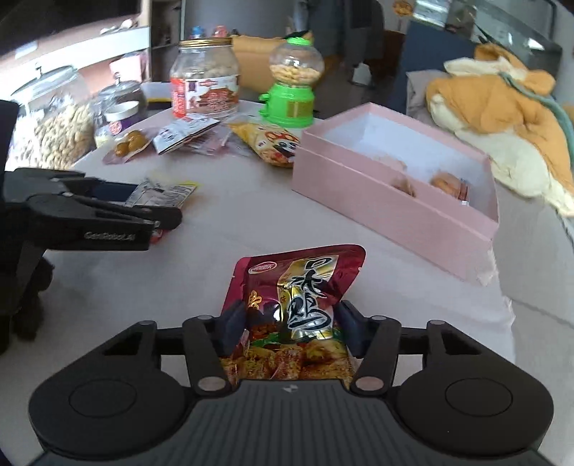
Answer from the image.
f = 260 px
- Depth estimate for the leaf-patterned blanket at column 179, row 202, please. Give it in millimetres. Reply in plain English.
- I can't answer that: there isn't a leaf-patterned blanket in the photo.
